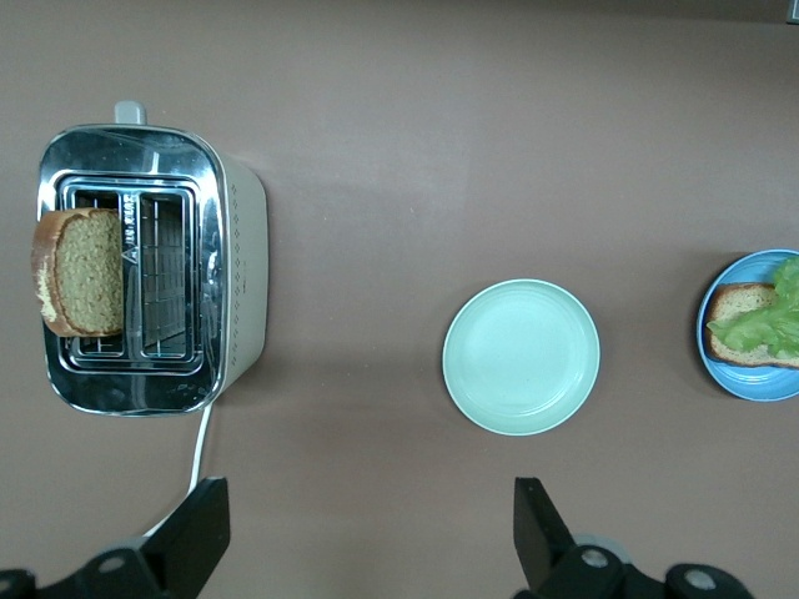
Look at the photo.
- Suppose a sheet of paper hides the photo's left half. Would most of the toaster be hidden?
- yes
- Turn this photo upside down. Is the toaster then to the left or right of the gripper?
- right
